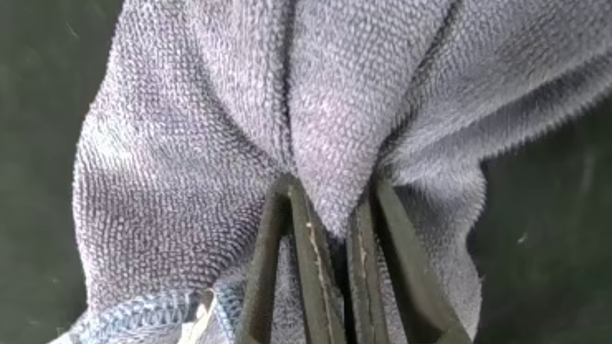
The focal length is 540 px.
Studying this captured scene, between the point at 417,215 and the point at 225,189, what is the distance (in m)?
0.046

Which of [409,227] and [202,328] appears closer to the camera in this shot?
[409,227]

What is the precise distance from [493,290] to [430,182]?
44 millimetres

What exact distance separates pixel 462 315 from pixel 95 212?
0.097 m

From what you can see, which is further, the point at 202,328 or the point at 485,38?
the point at 202,328

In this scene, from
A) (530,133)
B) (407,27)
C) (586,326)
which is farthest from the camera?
(586,326)

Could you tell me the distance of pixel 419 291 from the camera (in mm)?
93

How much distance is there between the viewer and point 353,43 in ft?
0.353

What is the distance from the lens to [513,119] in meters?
0.127

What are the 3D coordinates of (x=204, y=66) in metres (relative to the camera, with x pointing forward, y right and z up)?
(0.116, -0.022, 0.023)

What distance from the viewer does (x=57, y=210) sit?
14.5cm

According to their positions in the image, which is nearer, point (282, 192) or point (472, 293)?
point (282, 192)

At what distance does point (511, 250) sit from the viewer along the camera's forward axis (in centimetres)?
14.6

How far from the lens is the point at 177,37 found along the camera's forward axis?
0.375 ft

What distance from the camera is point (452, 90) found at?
117 millimetres

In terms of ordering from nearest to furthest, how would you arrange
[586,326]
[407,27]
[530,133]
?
[407,27] < [530,133] < [586,326]

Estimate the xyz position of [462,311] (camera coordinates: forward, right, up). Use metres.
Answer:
(0.140, 0.041, -0.037)

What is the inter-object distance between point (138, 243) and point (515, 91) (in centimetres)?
9.4

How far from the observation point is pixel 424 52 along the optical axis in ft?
0.361

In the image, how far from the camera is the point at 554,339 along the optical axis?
15.6cm

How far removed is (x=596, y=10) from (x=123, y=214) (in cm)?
11.2

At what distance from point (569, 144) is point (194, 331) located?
10.8cm

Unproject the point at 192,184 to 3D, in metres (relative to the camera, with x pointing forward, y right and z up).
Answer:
(0.124, -0.027, -0.003)
